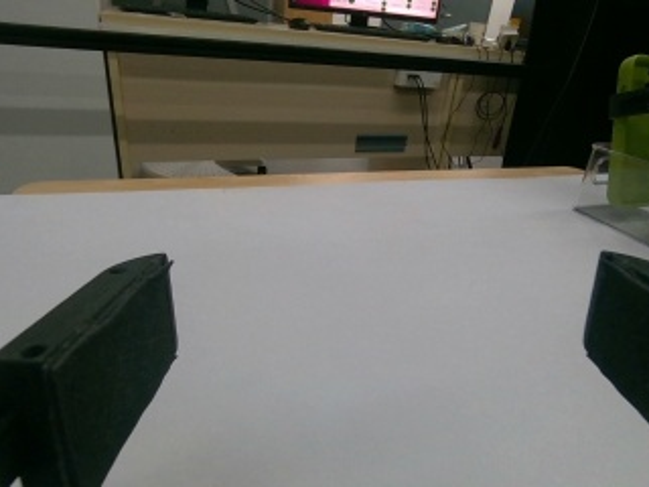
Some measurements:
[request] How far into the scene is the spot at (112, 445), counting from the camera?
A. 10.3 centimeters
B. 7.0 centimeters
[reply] B.
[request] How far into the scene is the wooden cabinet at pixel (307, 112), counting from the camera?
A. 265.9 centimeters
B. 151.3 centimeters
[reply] B.
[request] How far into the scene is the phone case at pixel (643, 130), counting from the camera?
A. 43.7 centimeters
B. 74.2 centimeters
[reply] A.
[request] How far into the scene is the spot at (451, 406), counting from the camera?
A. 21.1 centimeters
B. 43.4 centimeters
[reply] A.
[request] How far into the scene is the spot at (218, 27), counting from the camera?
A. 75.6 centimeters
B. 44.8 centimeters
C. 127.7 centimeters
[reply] C.
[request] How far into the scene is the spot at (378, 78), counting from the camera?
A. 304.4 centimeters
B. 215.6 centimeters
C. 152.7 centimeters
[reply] C.
